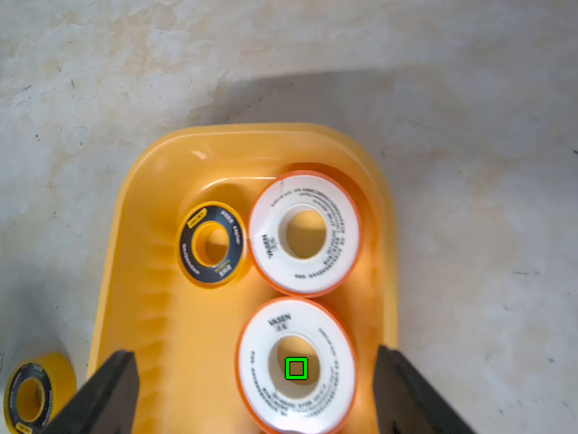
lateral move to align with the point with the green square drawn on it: 3 cm right
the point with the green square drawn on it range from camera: 22 cm
